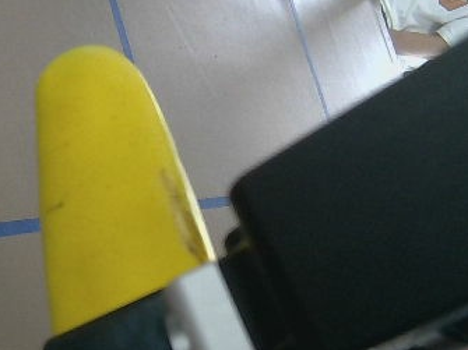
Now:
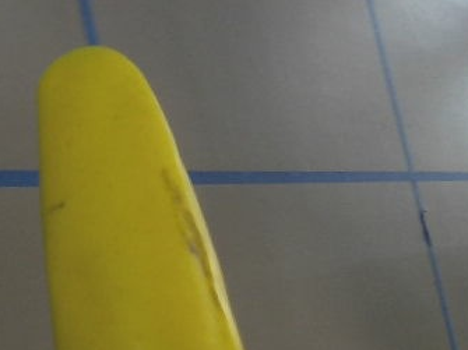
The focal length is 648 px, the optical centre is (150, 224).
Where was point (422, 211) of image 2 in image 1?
hidden
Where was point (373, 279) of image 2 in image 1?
hidden
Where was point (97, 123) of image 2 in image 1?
moved
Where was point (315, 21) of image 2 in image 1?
[29, 30]
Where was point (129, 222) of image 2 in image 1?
moved
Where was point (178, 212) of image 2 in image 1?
moved
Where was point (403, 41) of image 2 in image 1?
[164, 49]
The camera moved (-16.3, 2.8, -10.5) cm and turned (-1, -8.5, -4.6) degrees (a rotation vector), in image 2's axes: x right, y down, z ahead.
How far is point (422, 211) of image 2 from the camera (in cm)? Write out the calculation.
Match in image 1: hidden, so can't triangulate
Depth by eye ~ 68.3 cm
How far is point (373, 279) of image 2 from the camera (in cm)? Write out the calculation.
Match in image 1: hidden, so can't triangulate
Depth by eye ~ 59.5 cm
